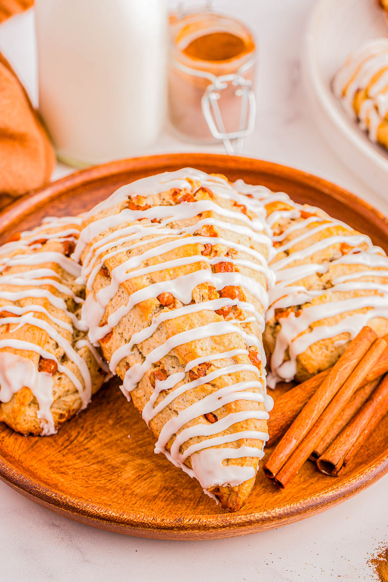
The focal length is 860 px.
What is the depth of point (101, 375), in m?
0.312
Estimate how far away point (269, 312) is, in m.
0.311
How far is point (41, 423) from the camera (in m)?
0.295
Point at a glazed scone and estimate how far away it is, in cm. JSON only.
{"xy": [186, 319], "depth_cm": 27.7}
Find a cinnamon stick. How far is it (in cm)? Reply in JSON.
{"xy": [320, 400], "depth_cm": 29.6}
